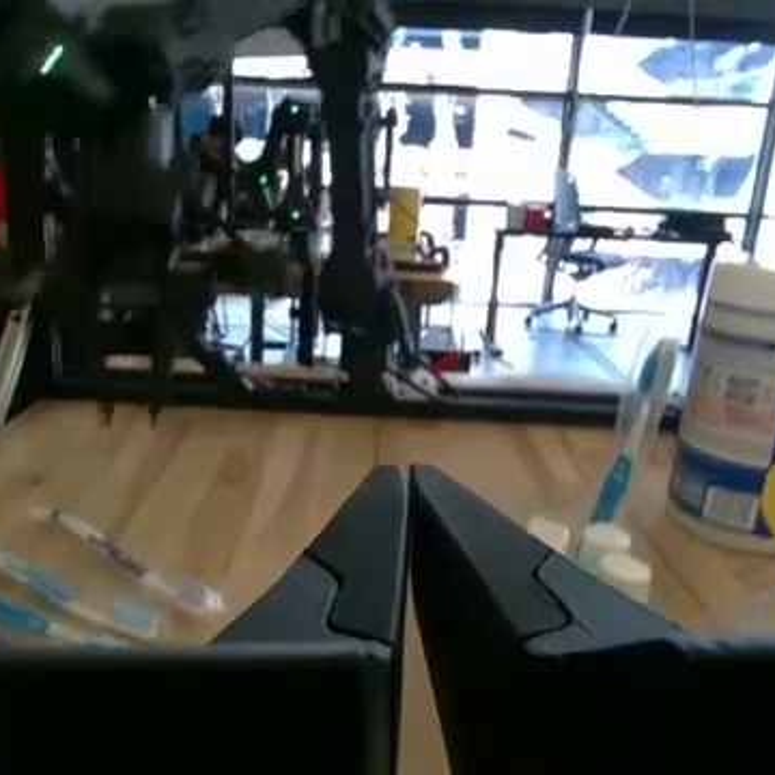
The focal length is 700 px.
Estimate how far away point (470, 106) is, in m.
4.512
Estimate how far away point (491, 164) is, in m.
4.580
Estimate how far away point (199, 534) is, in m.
0.524
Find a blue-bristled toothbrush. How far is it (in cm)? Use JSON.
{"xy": [653, 379], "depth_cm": 34.4}
